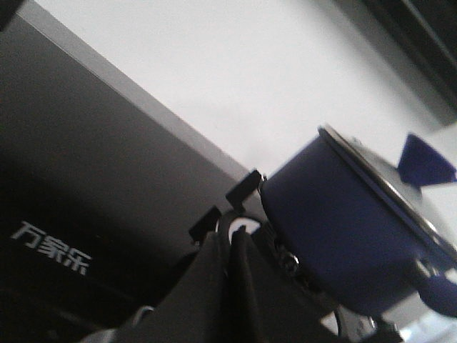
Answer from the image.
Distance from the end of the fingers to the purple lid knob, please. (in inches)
9 inches.
